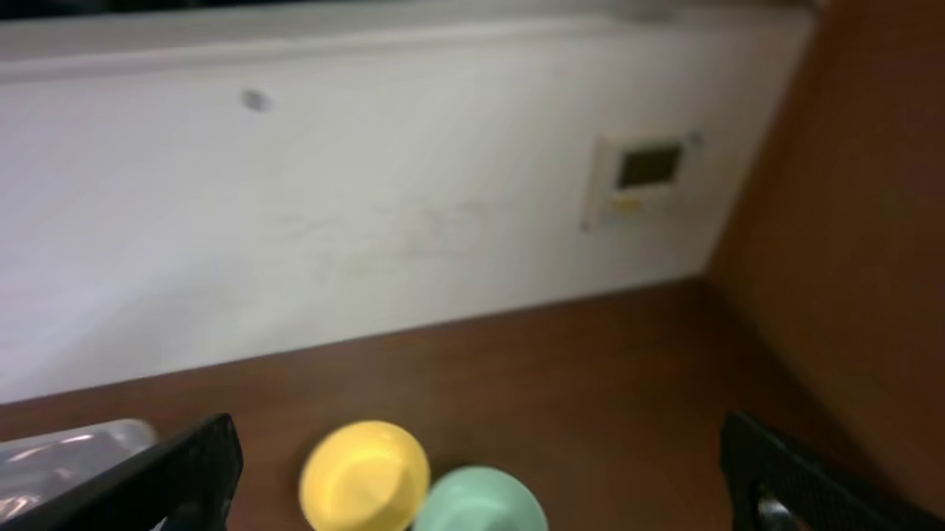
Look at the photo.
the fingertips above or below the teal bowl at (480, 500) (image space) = above
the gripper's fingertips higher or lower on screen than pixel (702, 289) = lower
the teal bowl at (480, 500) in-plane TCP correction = 0.01 m to the right and 0.34 m down
